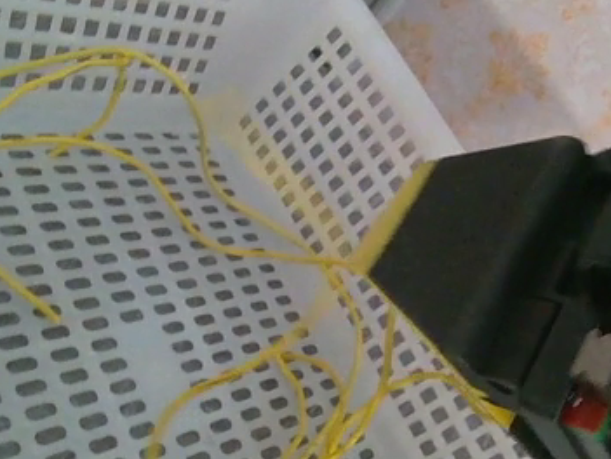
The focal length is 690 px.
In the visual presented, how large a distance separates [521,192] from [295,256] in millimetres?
215

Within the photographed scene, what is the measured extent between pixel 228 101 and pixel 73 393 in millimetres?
184

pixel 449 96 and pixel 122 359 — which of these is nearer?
pixel 122 359

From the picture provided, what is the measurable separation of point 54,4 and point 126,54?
1.50 inches

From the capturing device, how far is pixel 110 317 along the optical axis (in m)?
0.29

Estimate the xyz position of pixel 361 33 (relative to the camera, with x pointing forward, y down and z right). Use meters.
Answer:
(0.344, -0.097, 0.028)

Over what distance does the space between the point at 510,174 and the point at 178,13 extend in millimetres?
233

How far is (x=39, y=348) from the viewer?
0.27m

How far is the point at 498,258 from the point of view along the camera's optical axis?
139 millimetres

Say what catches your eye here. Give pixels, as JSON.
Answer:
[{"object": "yellow cable", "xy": [157, 444]}]

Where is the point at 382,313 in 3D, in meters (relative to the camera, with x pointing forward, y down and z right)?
(0.332, 0.041, 0.038)

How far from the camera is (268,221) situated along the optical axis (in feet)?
1.19

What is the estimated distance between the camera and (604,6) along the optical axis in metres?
0.42

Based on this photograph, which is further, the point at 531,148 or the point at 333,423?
the point at 333,423

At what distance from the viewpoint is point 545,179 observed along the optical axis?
0.14 meters

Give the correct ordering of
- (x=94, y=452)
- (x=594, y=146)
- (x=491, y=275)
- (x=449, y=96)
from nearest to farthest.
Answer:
(x=491, y=275), (x=94, y=452), (x=594, y=146), (x=449, y=96)

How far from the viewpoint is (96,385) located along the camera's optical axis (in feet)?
0.88

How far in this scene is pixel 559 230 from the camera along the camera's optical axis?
0.14 m
